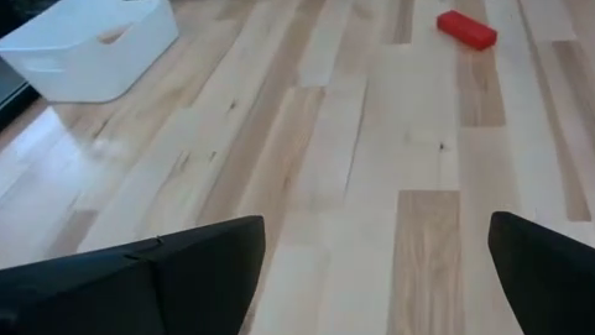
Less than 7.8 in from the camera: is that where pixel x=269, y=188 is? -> No
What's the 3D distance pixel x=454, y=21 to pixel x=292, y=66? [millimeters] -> ~198 mm
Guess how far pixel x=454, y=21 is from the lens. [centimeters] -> ~44.9 cm
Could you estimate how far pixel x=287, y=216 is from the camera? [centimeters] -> ~32.4 cm
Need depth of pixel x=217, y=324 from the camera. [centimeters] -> ~8.2 cm
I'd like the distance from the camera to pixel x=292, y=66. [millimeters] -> ~483 mm
